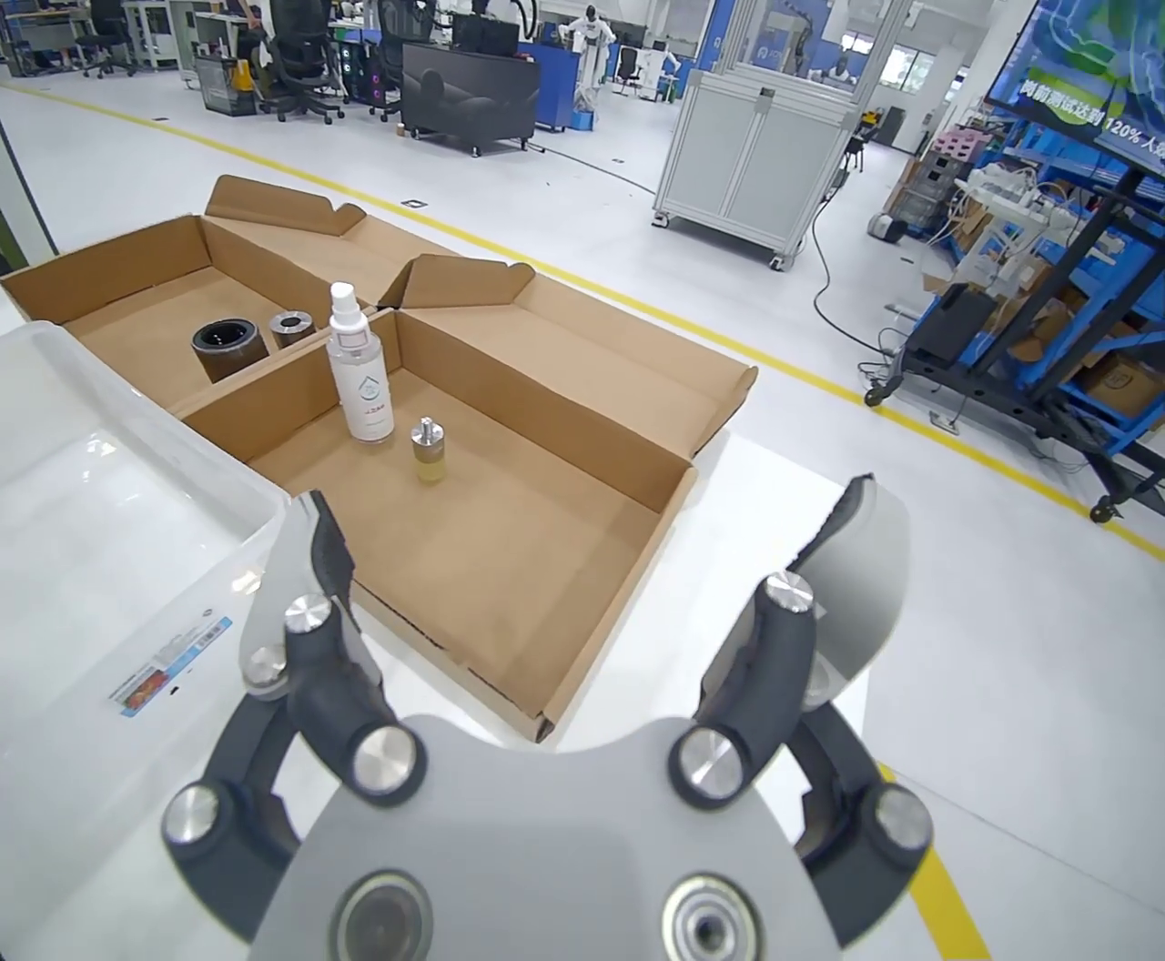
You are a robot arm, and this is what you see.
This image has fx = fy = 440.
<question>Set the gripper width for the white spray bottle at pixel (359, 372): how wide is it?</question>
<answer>4.0 cm</answer>
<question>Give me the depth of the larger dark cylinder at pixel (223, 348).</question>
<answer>35.0 cm</answer>
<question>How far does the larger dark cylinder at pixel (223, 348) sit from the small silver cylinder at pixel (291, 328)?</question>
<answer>7.2 cm</answer>
